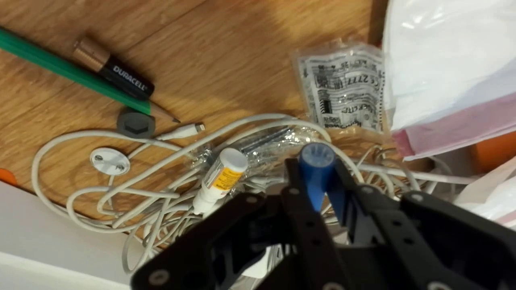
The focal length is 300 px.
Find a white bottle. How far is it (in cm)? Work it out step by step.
Position in the image: (226, 170)
Edges: (205, 175), (229, 190)
Size in pixels = sqrt((229 - 205)^2 + (190 - 175)^2) = 28 px
Real size ≈ 2.5 cm
Distance from the camera = focal length * real size / size in pixels = 300 * 2.5 / 28 = 26.8 cm
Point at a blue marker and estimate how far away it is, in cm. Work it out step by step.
Position in the image: (317, 157)
Edges: (300, 171), (328, 180)
Size in pixels = sqrt((328 - 300)^2 + (180 - 171)^2) = 29 px
Real size ≈ 1.6 cm
Distance from the camera = focal length * real size / size in pixels = 300 * 1.6 / 29 = 16.6 cm
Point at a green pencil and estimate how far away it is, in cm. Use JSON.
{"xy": [15, 44], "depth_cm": 16.5}
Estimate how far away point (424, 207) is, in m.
0.11
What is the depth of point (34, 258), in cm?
24.7
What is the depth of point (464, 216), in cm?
10.8
